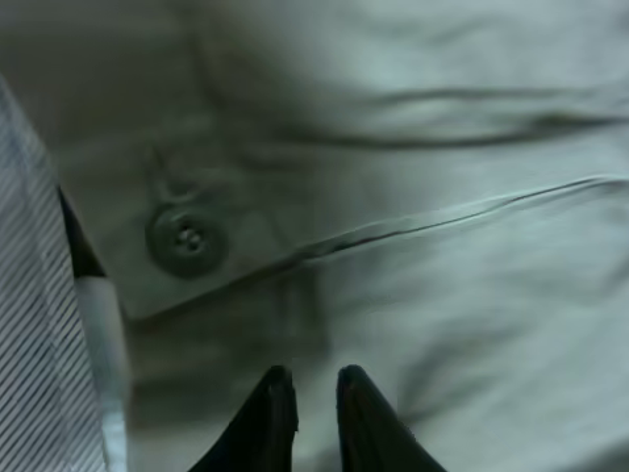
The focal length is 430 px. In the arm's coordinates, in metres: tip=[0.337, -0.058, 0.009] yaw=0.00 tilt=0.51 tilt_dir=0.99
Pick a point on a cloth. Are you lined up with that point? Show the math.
Cloth: pixel (452, 157)
Spot straight below the gripper: (292, 364)
Gap right in the picture ≈ 0.046 m
Gap up in the picture ≈ 0.056 m
Picture right, in the arm's axes = (cos(yaw), sin(yaw)) = (cos(0.00), sin(0.00)) = (1.000, 0.000)
Picture up, in the arm's axes = (-sin(yaw), cos(yaw)) = (0.000, 1.000)
Move = gap right · picture right + gap up · picture up = 0.046 · (1.000, 0.000) + 0.056 · (0.000, 1.000) = (0.046, 0.056) m
Target = tip + move = (0.337, -0.058) + (0.046, 0.056) = (0.383, -0.002) m
Length of the move = √(0.046² + 0.056²) = 0.072 m
Lined up (within 0.02 m)? 0.072 ≥ 0.02, so no
